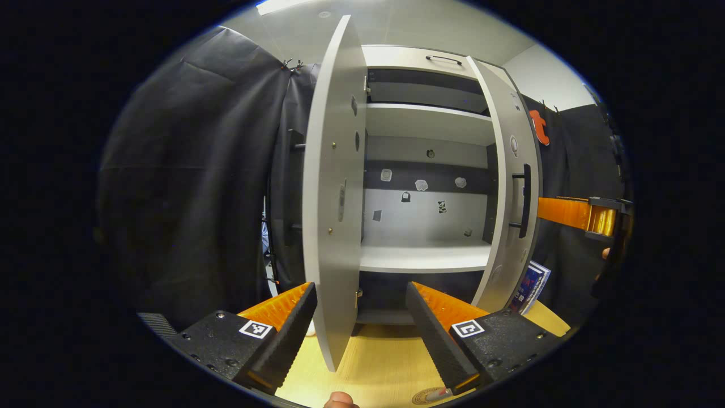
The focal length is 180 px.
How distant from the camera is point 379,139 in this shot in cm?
65.0

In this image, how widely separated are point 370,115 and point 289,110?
573 millimetres

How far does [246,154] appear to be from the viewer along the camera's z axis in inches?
24.34

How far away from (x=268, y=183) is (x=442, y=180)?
77.8 centimetres

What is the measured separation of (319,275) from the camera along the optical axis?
153mm

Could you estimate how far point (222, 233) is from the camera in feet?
1.797

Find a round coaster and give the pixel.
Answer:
(422, 398)

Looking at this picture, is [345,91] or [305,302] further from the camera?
[345,91]

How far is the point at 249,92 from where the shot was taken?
52.0 cm

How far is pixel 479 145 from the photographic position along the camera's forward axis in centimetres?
58.0

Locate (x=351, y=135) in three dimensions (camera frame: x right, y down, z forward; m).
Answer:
(-0.015, -0.118, 0.245)

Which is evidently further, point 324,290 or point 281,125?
point 281,125

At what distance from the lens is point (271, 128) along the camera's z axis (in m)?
0.724

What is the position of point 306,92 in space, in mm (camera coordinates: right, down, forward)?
(-292, -677, 740)

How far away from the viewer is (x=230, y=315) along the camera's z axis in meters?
0.062

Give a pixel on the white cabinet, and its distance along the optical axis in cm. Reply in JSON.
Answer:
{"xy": [422, 258], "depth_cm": 44.2}

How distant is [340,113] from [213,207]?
2.036 ft

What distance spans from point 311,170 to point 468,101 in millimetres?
717

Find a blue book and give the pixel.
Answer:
(529,285)

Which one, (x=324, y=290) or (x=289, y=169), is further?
(x=289, y=169)
